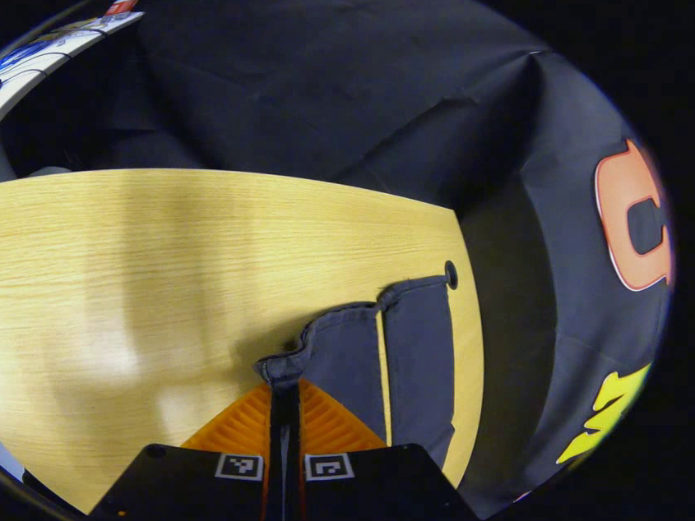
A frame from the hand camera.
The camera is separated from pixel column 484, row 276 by 55 cm.
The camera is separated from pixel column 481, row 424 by 50 cm.
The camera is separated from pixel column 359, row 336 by 24 cm.
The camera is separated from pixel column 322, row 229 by 25 cm.
